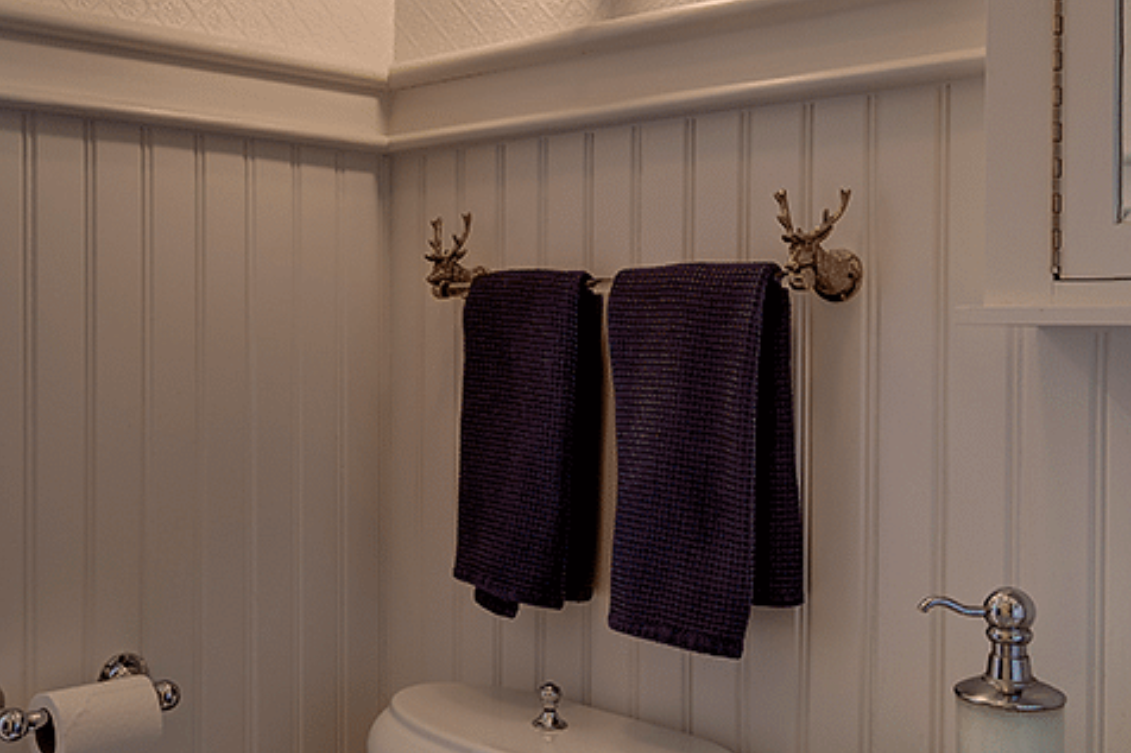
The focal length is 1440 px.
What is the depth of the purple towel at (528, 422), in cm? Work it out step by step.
Opposite edges: (526, 270), (513, 615)
Actual size ≈ 36.8 cm
Size in pixels = √((526 − 513)² + (615 − 270)²) = 345 px
Depth = focal length × actual size / size in pixels = 1440 × 36.8 / 345 = 153.6 cm
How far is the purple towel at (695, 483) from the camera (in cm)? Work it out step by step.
Opposite edges: (707, 263), (705, 655)
Actual size ≈ 36.8 cm
Size in pixels = √((707 − 705)² + (655 − 263)²) = 392 px
Depth = focal length × actual size / size in pixels = 1440 × 36.8 / 392 = 135.2 cm
